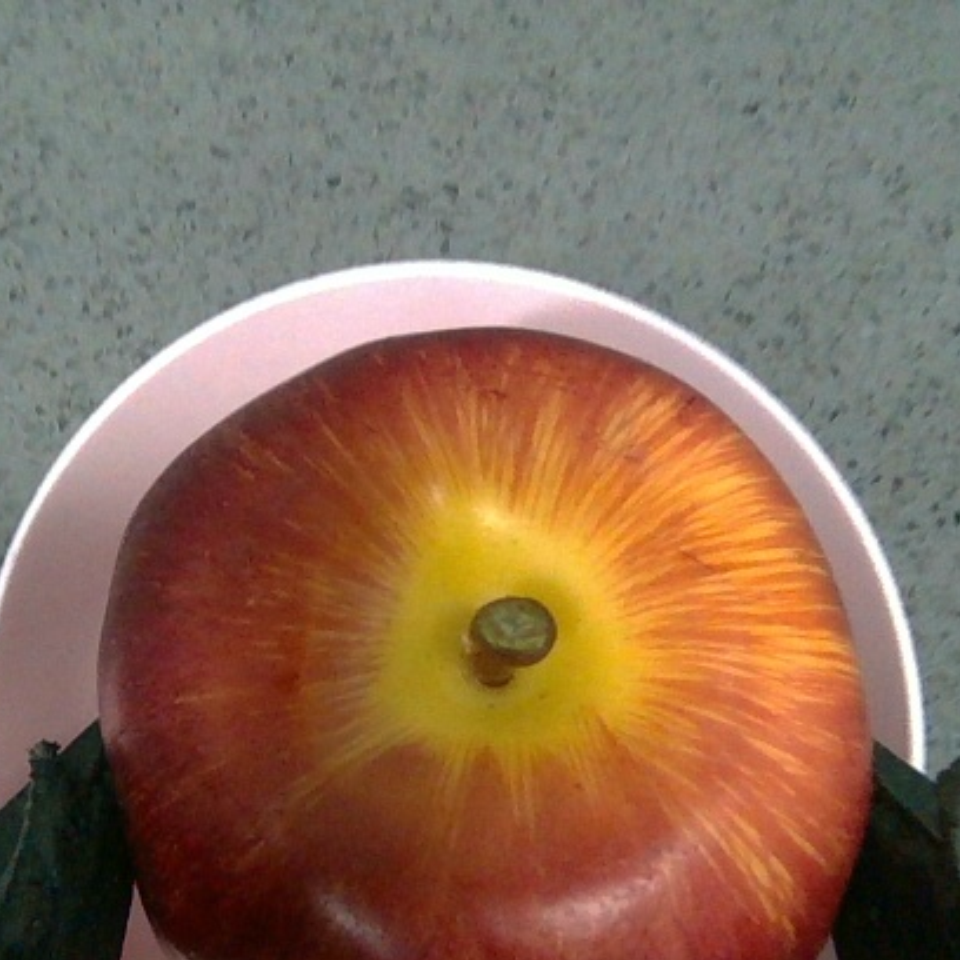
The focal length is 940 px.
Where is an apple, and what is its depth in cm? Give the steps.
Position in the image: (483, 711)
Edges: (128, 809), (850, 640)
Size in pixels = √((850 - 128)² + (809 - 640)²) = 742 px
Actual size ≈ 6.3 cm
Distance from the camera = focal length · actual size / size in pixels = 940 · 6.3 / 742 = 8.0 cm
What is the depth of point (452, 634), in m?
0.079
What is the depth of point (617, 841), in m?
0.071
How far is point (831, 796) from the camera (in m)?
0.076
